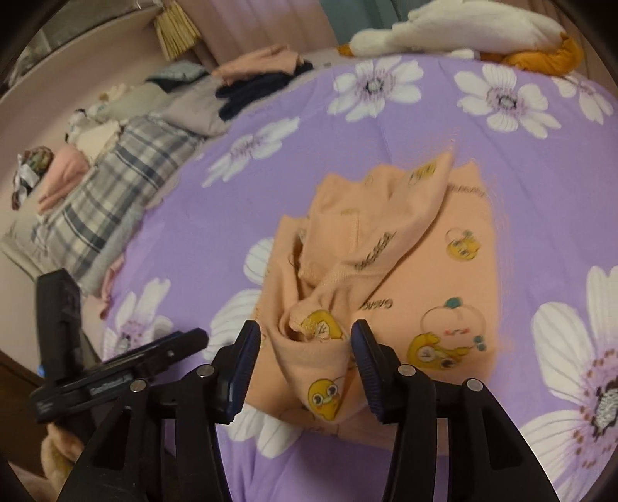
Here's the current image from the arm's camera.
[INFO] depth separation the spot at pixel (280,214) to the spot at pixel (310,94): 20.8 cm
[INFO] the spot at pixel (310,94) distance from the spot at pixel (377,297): 58.1 cm
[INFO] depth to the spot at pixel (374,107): 38.1 cm
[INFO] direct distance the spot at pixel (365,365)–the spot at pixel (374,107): 46.9 cm
